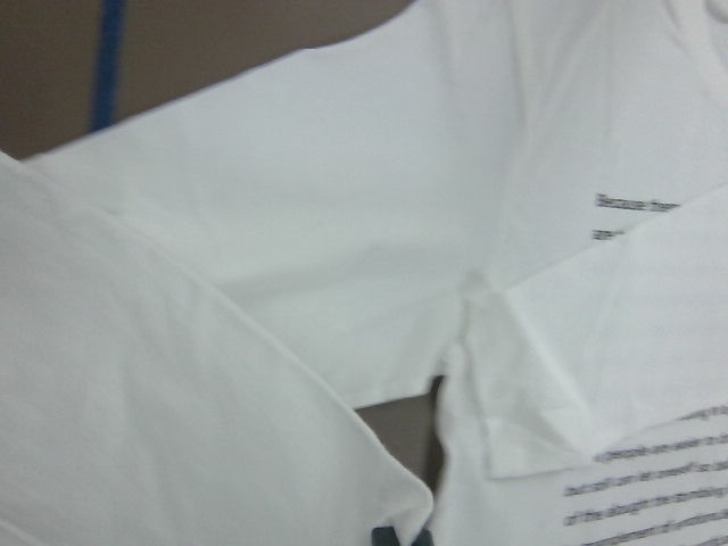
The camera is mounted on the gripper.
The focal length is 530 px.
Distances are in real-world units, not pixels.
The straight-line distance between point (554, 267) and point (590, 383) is 8.2 centimeters.
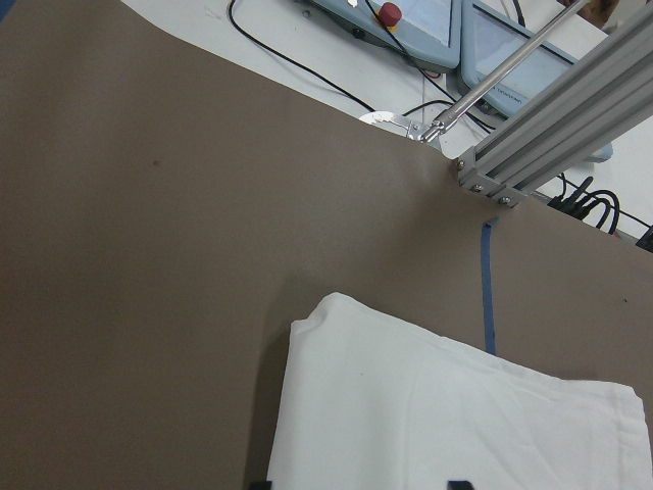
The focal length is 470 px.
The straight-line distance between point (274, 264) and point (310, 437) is 11.0 centimeters.
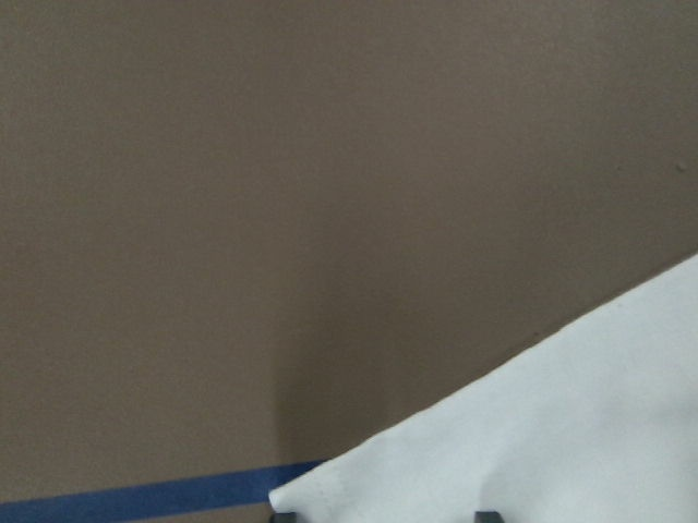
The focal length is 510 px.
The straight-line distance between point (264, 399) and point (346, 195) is 6.5 centimeters.
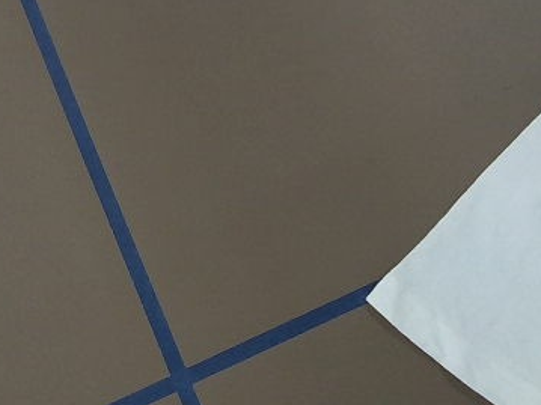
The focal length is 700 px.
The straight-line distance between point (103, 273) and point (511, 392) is 25.0 centimeters.
